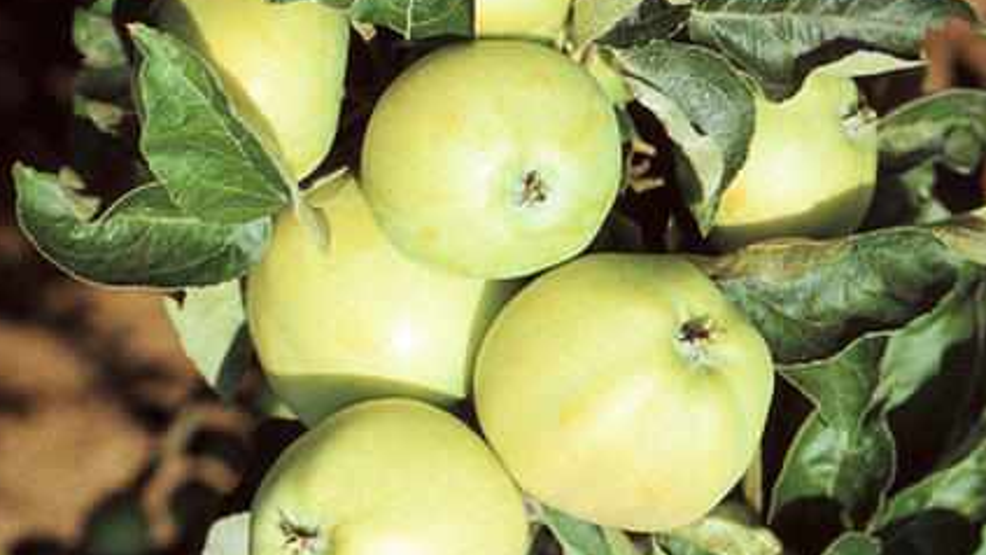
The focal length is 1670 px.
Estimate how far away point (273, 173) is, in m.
0.37
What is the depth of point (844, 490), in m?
0.44
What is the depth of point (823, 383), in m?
0.41
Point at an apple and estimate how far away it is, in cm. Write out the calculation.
Location: (623, 390)
Edge pixels: (479, 355), (763, 425)
Apparent size = sqrt((763 - 479)**2 + (425 - 355)**2) = 292 px
True size ~ 6.6 cm
Distance from the camera = focal length * true size / apparent size = 1670 * 6.6 / 292 = 37.7 cm
